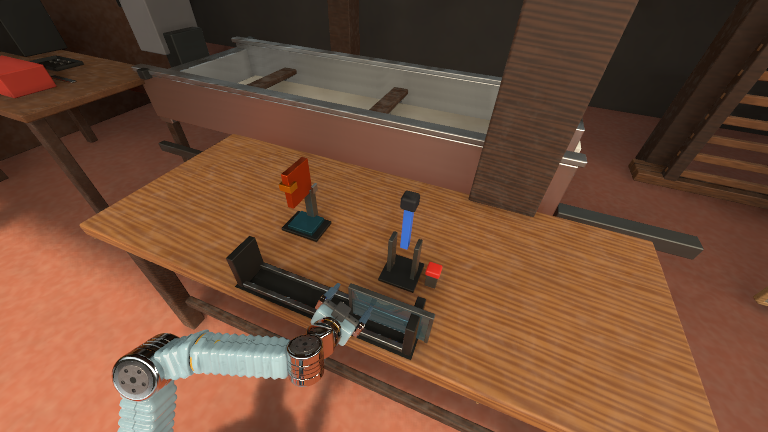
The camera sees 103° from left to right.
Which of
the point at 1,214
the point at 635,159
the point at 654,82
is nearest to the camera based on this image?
the point at 1,214

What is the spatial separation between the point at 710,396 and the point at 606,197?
1.61 meters

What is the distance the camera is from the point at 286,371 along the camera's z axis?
58.9 centimetres

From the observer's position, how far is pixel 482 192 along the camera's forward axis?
1267mm

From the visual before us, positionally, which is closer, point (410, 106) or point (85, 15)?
point (410, 106)

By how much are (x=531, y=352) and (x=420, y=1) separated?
4728 millimetres

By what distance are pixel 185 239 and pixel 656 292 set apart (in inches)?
62.79

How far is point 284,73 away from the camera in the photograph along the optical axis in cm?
250.5

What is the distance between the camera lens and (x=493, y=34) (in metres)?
4.13

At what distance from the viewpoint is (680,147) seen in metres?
2.66

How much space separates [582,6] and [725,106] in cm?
256.9

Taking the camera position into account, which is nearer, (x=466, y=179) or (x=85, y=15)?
(x=466, y=179)

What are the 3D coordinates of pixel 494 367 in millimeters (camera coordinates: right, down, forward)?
(287, 393, 798)

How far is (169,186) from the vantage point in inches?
51.76

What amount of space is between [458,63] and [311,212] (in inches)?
167.33

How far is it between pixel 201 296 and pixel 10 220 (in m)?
1.72

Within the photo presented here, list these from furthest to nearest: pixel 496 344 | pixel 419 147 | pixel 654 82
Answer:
1. pixel 654 82
2. pixel 419 147
3. pixel 496 344

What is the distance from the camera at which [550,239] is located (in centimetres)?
115.7

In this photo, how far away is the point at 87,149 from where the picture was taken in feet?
9.70

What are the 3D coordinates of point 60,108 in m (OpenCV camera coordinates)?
(-1.822, -0.605, 1.733)

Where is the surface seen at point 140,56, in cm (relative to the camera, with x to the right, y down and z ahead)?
(-281.0, -184.1, 355.2)

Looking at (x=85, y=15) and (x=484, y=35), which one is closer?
(x=85, y=15)

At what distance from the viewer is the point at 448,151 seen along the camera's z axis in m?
1.55
